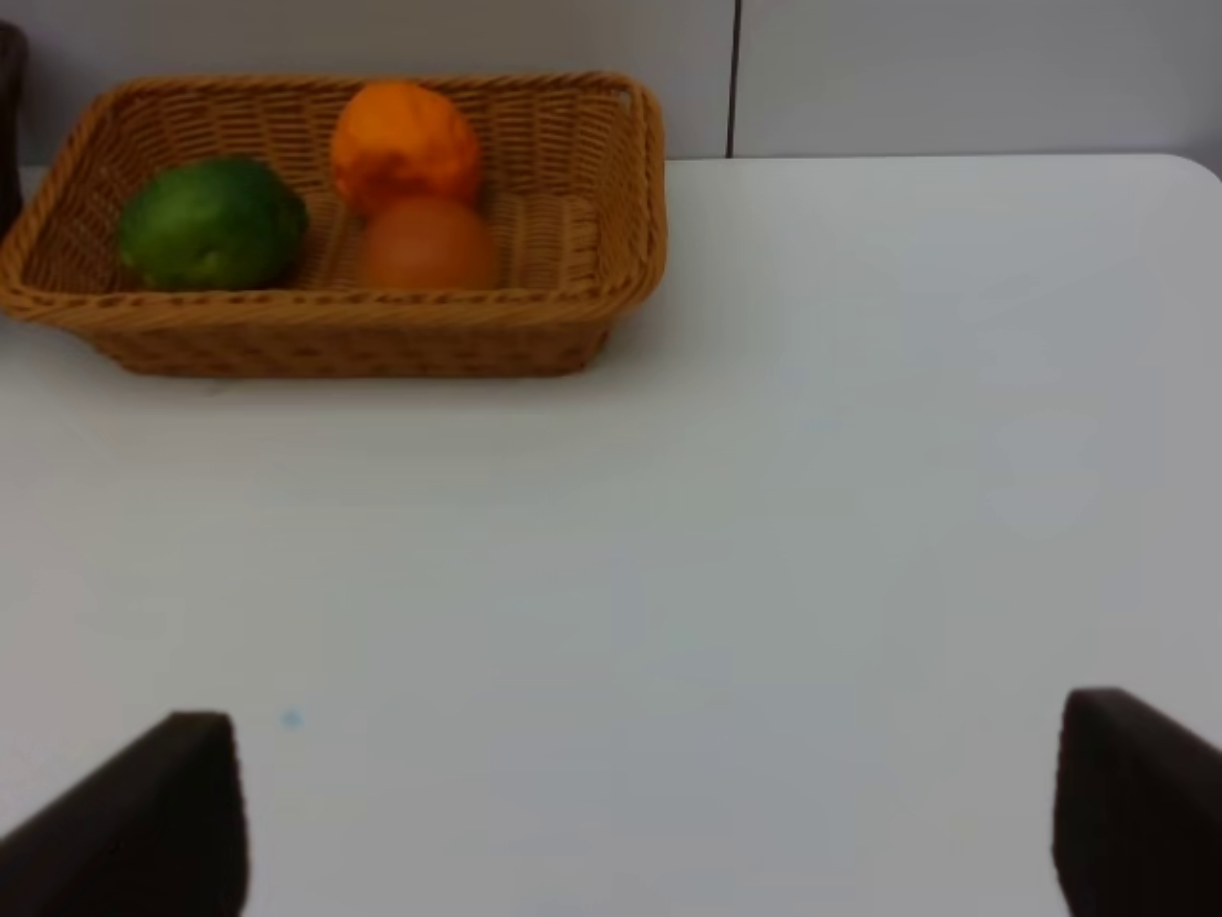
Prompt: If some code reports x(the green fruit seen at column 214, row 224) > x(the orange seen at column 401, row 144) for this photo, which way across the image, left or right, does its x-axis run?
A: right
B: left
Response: B

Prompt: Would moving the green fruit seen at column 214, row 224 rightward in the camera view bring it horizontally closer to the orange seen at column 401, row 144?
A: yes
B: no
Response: A

